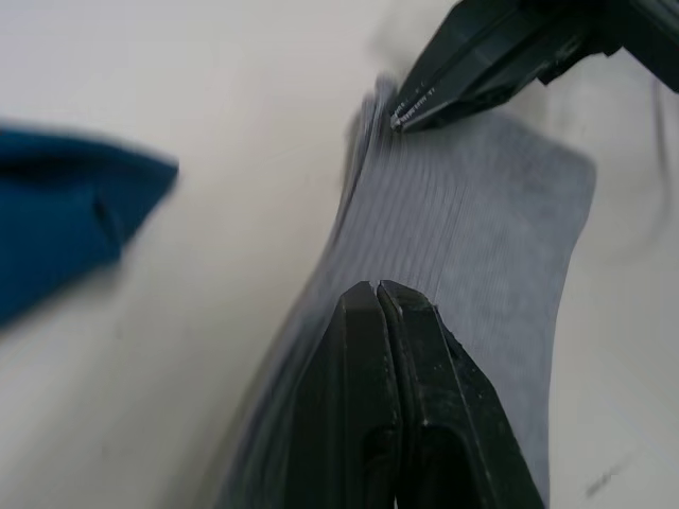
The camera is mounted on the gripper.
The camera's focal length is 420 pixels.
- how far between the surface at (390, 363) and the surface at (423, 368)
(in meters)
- 0.005 m.
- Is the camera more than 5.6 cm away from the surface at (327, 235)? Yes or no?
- Yes.
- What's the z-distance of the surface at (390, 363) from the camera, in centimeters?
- 6.5 cm.
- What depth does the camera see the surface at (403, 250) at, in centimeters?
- 13.1 cm.
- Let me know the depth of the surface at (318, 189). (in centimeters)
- 13.7 cm.
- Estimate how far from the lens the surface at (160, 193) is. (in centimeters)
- 12.8 cm.
